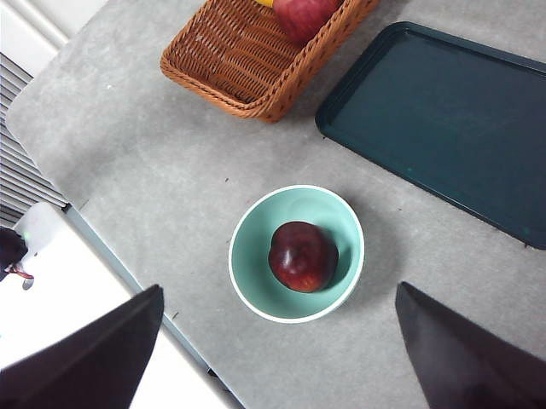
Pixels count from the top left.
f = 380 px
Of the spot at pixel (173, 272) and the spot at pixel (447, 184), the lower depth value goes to the spot at pixel (447, 184).
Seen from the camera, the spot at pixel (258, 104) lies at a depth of 39 centimetres.
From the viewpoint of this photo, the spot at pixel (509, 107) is 36 centimetres away.
